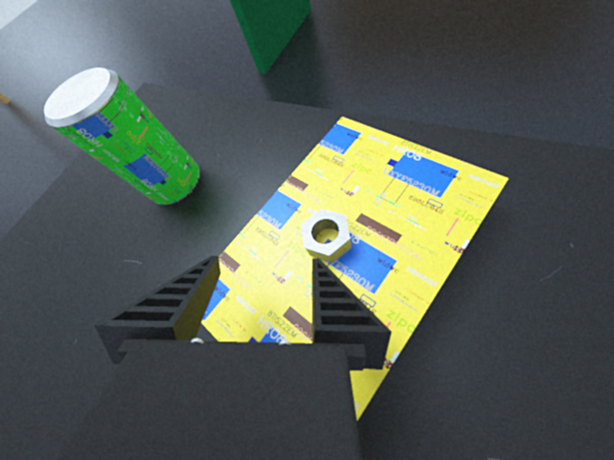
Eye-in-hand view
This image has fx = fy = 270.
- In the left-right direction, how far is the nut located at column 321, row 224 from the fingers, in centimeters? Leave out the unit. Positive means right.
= 3.6
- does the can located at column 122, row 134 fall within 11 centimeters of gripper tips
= No
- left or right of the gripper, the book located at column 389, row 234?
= right
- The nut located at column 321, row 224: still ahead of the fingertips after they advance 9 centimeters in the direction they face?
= No
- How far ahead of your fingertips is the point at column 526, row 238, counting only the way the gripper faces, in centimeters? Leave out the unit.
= 4.5
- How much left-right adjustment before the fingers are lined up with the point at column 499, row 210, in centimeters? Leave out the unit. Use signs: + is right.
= 18.2
